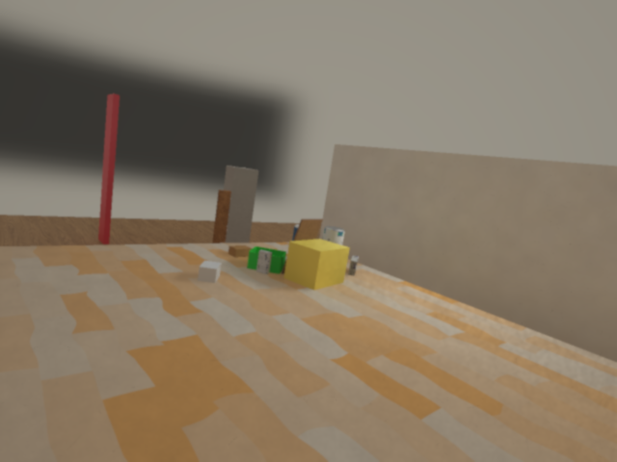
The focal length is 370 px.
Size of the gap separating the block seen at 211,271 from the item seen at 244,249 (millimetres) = 196
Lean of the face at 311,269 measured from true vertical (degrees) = 0
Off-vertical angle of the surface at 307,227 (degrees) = 14
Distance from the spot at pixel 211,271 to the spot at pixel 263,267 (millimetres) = 170
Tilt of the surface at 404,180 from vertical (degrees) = 0
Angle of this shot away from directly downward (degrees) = 81
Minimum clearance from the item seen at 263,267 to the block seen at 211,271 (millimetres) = 114
